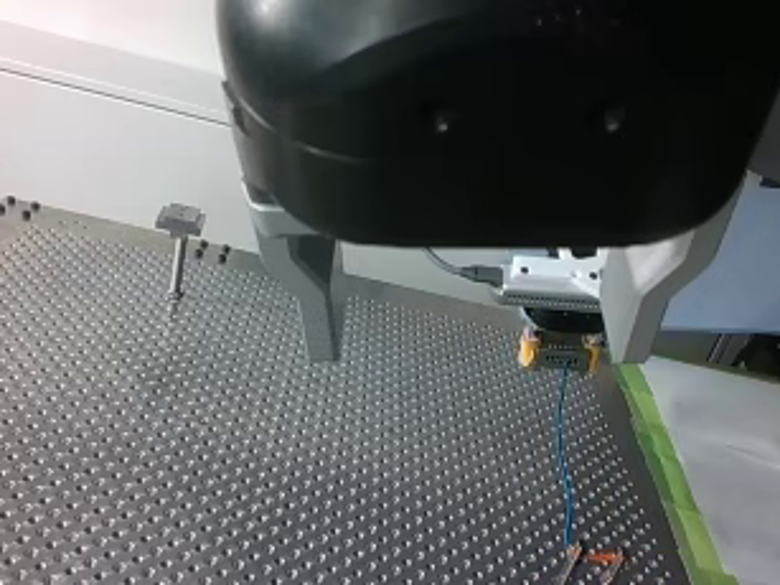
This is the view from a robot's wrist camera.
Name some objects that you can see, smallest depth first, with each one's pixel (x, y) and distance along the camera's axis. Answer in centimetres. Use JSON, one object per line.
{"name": "green tape", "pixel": [697, 548], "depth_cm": 73.6}
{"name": "blue cable", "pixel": [565, 479], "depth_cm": 75.5}
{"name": "metal bolt", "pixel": [176, 288], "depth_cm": 88.9}

